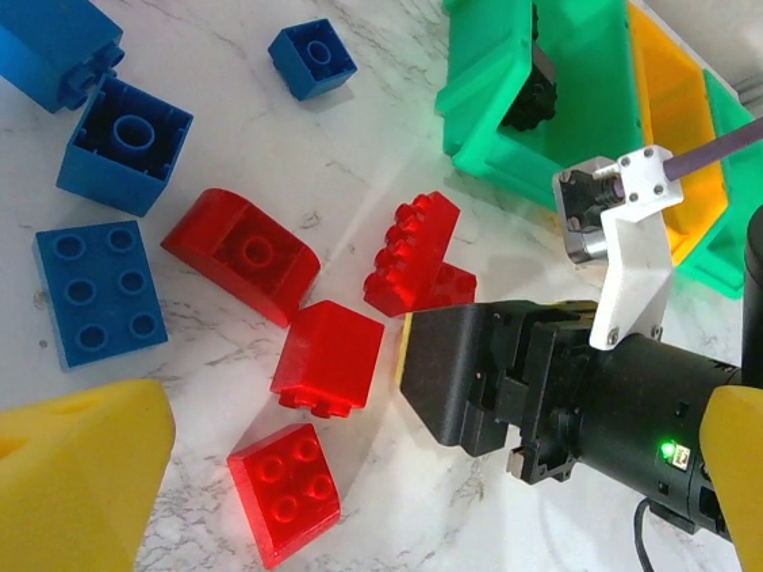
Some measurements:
Once the photo is flipped left to right, which side of the frame holds the long red lego at pixel x=226, y=240, left or right? right
From the camera's view, which way, right or left, would the gripper need to slide to meet the blue brick at pixel x=125, y=146? left
